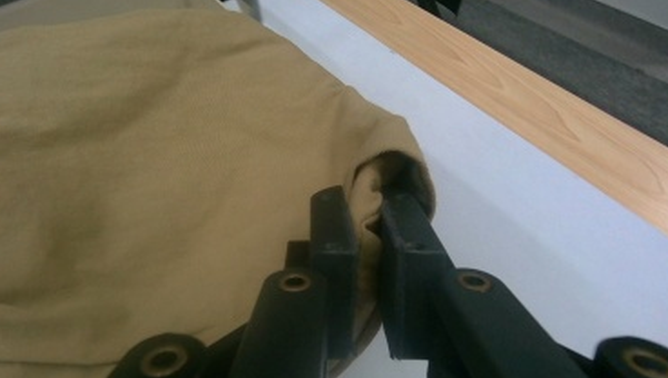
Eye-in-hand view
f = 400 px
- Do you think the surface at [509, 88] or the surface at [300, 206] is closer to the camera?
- the surface at [300, 206]
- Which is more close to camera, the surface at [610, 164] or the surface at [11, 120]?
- the surface at [11, 120]
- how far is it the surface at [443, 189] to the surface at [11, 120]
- 25.5 cm
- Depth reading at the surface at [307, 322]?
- 6.0 cm
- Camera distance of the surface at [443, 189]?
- 29.4 cm
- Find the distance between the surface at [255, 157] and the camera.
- 18.7 cm
